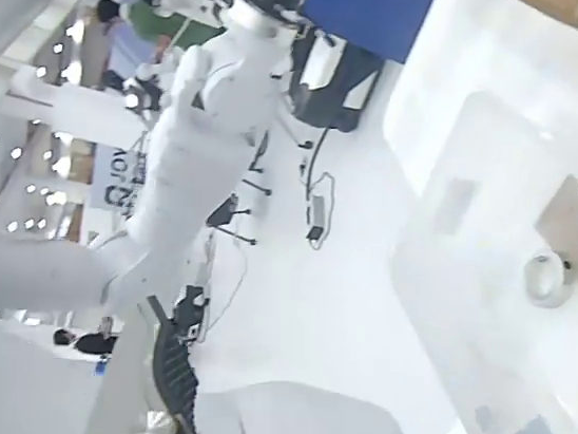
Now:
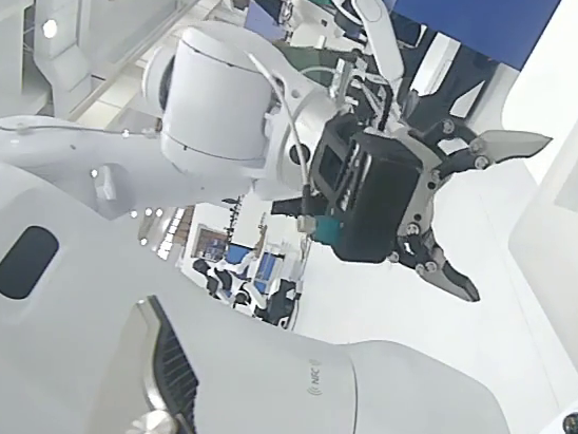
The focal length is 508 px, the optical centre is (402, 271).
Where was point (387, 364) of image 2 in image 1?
[279, 407]
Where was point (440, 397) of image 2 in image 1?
[336, 432]
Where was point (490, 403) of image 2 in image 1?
[389, 427]
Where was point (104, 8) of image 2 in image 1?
out of view
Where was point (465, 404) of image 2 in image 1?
out of view
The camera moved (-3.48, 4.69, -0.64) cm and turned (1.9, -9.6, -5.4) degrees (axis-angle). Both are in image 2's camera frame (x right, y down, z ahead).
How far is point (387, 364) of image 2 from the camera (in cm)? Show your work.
In image 1: (279, 407)
Lens distortion: small
Without the rotation = (279, 407) rotated by (-1.9, 9.6, 5.4) degrees = (353, 413)
Disparity in y = 413 - 364 = 49 px
Pixels from centre = 413 - 271 = 142 px
Depth = (focal length · move down - pixels from centre · move ahead) / disparity = (508 · 4.69 - 142 · (-0.64)) / 49 = (2382.52 - (-90.88)) / 49 = 2473.4 / 49 = 50.5 cm
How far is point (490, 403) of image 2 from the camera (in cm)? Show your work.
In image 1: (389, 427)
Lens distortion: small
Without the rotation = (389, 427) rotated by (-1.9, 9.6, 5.4) degrees = (459, 449)
Disparity in y = 449 - 403 = 46 px
Pixels from centre = 449 - 271 = 178 px
Depth = (focal length · move down - pixels from centre · move ahead) / disparity = (508 · 4.69 - 178 · (-0.64)) / 46 = (2382.52 - (-113.92)) / 46 = 2496.44 / 46 = 54.3 cm
